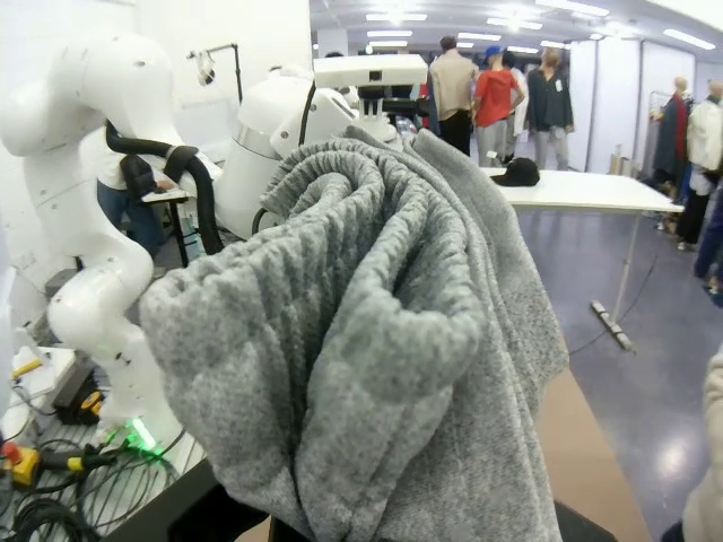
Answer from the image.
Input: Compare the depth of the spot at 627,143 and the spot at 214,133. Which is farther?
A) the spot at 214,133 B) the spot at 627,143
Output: B
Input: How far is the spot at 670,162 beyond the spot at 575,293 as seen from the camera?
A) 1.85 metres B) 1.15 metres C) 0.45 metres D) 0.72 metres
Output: C
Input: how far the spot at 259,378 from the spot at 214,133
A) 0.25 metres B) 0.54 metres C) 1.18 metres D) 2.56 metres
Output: D
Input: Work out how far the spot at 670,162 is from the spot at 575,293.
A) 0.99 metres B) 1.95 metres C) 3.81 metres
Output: B
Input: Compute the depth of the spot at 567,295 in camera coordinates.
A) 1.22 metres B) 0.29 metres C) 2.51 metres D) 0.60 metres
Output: C
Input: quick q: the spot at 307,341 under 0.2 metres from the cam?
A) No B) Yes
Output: B
